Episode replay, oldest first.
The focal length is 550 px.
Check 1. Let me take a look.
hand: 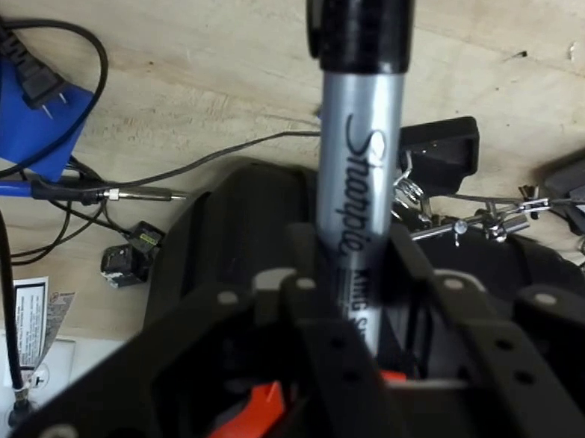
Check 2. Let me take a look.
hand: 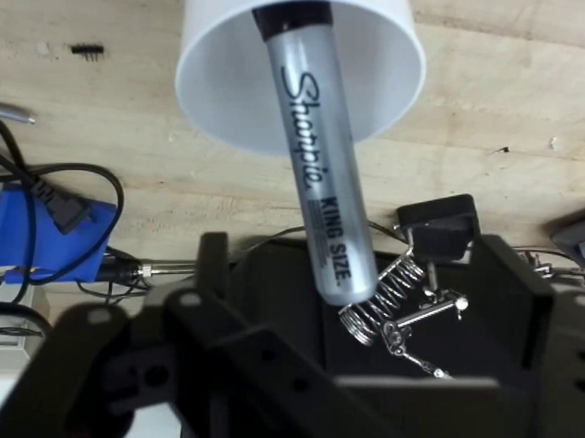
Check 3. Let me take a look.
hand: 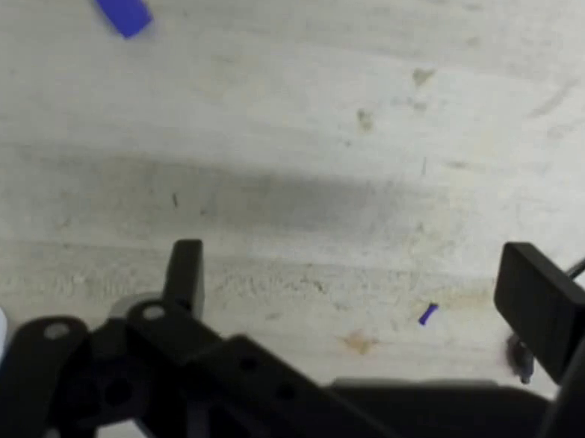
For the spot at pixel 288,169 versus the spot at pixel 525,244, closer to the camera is the spot at pixel 525,244.
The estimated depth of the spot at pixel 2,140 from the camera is 0.17 m.
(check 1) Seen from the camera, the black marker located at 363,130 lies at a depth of 0.14 m.
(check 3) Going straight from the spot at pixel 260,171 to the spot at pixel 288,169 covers 0.01 m.
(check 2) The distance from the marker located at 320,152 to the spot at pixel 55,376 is 0.09 m.
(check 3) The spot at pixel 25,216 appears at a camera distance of 0.19 m.
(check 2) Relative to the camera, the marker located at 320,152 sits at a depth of 0.16 m.
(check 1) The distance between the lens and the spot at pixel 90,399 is 0.09 m.
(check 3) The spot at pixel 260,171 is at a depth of 0.19 m.
